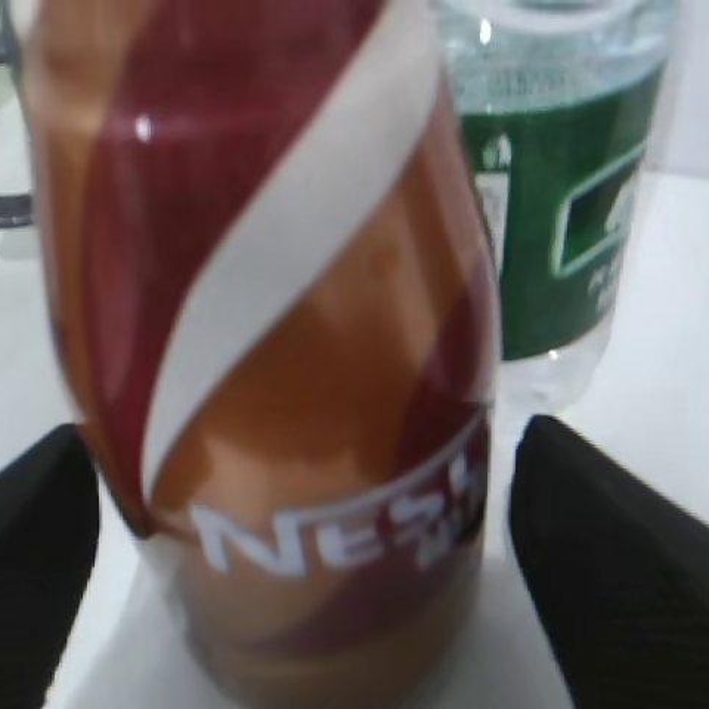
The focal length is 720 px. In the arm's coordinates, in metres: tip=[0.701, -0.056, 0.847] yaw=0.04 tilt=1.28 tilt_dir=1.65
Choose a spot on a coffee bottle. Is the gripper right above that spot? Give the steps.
Coffee bottle: pixel (281, 340)
Spot straight below the gripper: (328, 586)
Gap right in the picture ≈ 0.003 m
Gap up in the picture ≈ -0.020 m, after correcting for the viewing angle (in raw pixels, the point is above the landing spot)
Picture right, in the arm's axes = (cos(yaw), sin(yaw)) = (cos(0.04), sin(0.04)) = (0.999, 0.040)
Picture up, in the arm's axes = (-sin(yaw), cos(yaw)) = (-0.040, 0.999)
Move = gap right · picture right + gap up · picture up = 0.003 · (0.999, 0.040) + (-0.020) · (-0.040, 0.999) = (0.004, -0.020) m
Target = tip + move = (0.701, -0.056) + (0.004, -0.020) = (0.705, -0.076) m
Distance to move = √(0.004² + (-0.020)²) = 0.02040 m
Lined up (within 0.02 m)? 0.02040 ≥ 0.02, so no
